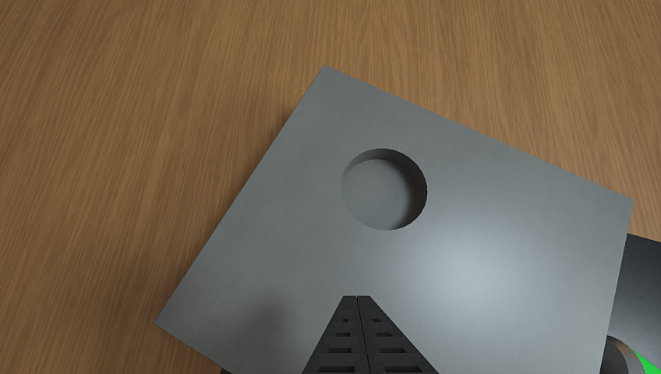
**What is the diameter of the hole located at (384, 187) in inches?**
2

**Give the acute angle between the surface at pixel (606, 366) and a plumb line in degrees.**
0

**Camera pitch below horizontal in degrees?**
71

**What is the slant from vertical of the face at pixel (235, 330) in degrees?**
90

